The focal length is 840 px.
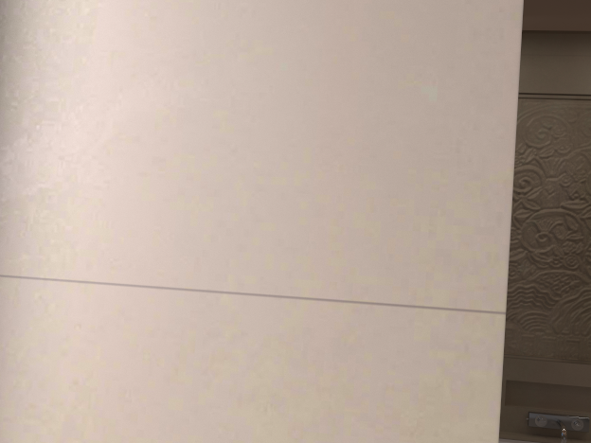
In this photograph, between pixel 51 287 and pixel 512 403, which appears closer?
pixel 51 287

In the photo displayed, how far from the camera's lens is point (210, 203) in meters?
0.64

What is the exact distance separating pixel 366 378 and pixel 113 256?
0.71 feet

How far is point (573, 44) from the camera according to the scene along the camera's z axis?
420cm

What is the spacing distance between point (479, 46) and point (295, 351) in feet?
0.86

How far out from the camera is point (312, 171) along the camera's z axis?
2.07ft

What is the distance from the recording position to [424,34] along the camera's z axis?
2.05 ft

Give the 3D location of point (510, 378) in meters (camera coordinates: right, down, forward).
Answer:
(1.05, 0.77, 4.11)

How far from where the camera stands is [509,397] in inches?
163

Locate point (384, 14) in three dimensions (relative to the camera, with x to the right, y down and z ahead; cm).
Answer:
(7, -15, 63)

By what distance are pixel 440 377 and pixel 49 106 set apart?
1.22ft

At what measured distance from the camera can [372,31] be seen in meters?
0.63

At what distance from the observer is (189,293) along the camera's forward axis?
2.10 ft

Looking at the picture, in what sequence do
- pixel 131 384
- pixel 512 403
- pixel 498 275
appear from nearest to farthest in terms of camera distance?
pixel 498 275 → pixel 131 384 → pixel 512 403

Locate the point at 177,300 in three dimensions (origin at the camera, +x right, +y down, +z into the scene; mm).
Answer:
(-90, 61, 642)

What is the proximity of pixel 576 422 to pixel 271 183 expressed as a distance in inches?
147

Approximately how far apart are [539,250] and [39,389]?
3.79m

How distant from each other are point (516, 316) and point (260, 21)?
374 centimetres

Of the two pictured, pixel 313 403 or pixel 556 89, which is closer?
pixel 313 403

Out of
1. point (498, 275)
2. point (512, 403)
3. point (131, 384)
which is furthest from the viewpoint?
point (512, 403)

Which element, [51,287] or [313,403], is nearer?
[313,403]

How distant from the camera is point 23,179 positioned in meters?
0.67

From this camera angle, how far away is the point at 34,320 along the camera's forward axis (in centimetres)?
66
